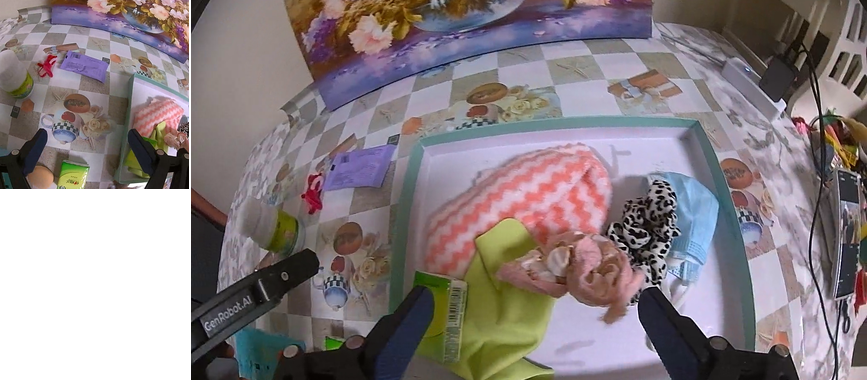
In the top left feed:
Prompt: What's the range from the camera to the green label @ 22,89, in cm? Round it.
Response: 17 centimetres.

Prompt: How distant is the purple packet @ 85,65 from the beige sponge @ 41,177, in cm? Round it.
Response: 25 centimetres.

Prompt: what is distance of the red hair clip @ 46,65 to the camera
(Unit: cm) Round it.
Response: 21 centimetres.

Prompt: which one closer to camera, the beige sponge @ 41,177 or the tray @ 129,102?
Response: The beige sponge.

